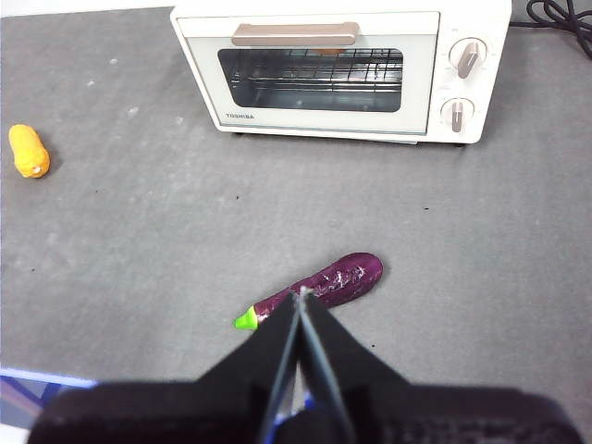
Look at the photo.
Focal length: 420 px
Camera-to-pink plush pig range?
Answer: I can't find the pink plush pig in this picture.
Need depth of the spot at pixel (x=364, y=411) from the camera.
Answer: 60 millimeters.
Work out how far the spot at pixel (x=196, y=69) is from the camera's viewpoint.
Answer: It's 524 millimeters away.
